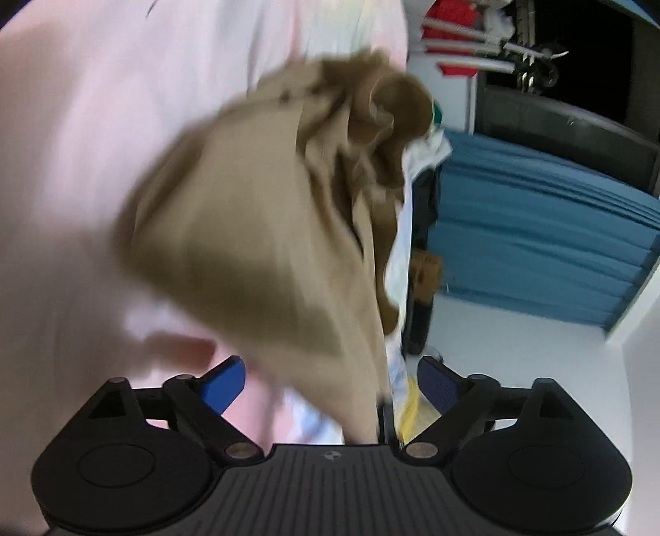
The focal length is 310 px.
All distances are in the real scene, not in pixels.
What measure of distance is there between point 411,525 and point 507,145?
1829mm

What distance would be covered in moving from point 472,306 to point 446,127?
147.4cm

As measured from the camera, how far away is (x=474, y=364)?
6.608 ft

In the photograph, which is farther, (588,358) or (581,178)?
(588,358)

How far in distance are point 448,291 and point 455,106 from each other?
1.501 meters

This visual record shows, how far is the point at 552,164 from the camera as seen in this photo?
1.282 meters

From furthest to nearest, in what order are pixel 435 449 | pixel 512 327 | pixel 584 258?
pixel 512 327
pixel 584 258
pixel 435 449

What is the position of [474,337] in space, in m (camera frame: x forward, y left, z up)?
(2.174, -1.089, -0.378)

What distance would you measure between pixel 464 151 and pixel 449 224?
553 mm

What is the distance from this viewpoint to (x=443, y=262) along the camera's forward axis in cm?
220.9

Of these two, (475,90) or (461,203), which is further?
(461,203)

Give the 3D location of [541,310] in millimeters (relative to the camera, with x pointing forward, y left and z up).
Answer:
(2128, -1738, -179)

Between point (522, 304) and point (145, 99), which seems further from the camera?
point (522, 304)

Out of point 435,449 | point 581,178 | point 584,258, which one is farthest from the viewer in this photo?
point 584,258

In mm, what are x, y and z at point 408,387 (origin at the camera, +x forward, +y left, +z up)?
(1507, -397, -513)

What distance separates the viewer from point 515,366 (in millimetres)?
1938

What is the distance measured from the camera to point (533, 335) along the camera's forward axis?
2074 millimetres

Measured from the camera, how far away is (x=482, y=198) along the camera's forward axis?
170.1 cm

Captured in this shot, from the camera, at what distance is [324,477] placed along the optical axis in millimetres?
53

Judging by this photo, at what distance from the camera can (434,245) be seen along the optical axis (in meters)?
2.122

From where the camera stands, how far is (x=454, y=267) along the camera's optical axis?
2.205 meters

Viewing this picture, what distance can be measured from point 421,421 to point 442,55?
6.024 feet

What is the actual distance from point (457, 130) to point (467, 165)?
0.219 m
